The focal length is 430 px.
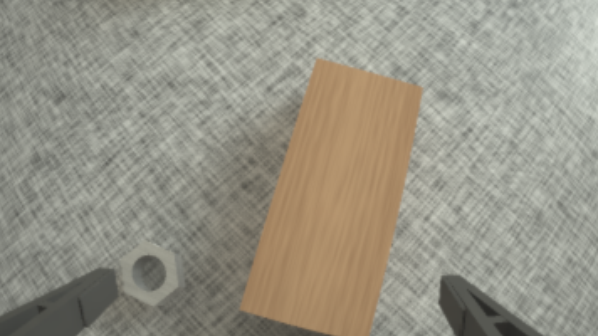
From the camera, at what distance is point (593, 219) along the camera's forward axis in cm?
20.3

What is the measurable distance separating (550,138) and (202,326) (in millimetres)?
209

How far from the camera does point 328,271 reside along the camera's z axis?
6.49 inches

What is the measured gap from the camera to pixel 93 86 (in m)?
0.219

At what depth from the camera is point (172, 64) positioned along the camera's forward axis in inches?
8.81

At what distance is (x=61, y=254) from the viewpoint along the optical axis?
0.193 metres

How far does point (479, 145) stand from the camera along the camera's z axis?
214 millimetres

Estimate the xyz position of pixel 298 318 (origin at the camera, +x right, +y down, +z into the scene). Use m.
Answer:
(-0.001, 0.058, 0.159)

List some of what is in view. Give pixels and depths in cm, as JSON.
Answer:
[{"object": "block", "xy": [336, 204], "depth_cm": 17.3}, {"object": "nut", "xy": [136, 269], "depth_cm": 18.5}]

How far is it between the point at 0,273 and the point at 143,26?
16.0 cm

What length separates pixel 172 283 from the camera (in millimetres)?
178

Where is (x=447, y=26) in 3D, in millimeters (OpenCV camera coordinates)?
(88, -84, 236)

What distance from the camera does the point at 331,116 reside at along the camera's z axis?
0.183 m
